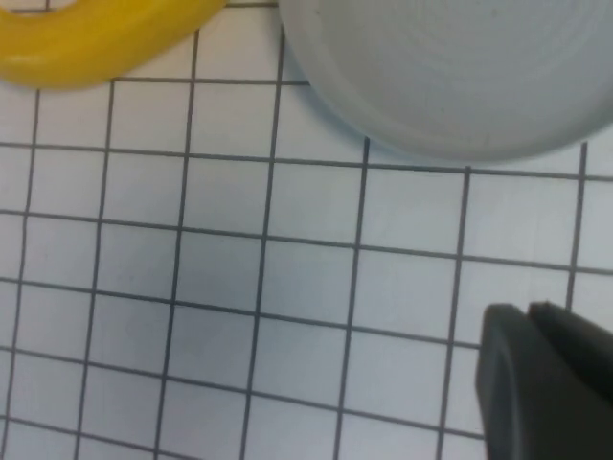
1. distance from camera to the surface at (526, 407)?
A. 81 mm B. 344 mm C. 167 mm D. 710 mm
A. 81 mm
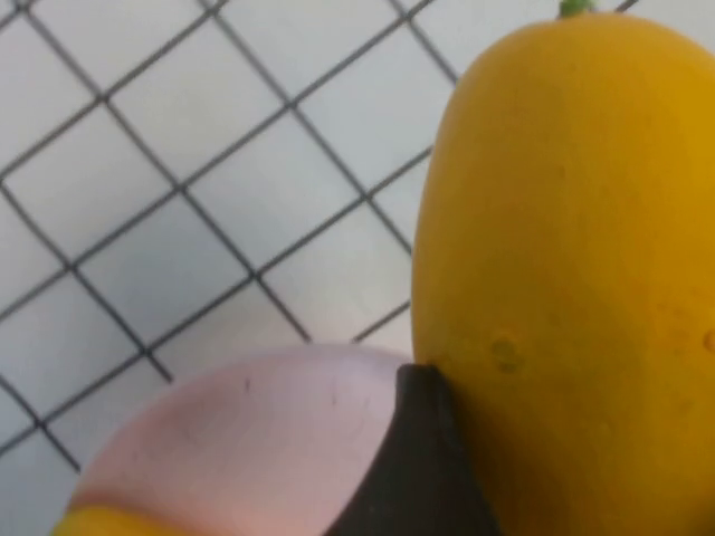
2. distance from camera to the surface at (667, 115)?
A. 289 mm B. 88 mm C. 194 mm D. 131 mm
B. 88 mm
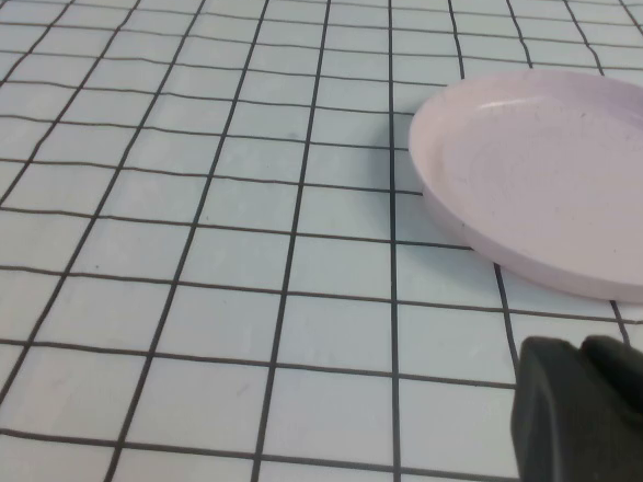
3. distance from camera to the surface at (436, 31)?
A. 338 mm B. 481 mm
B. 481 mm
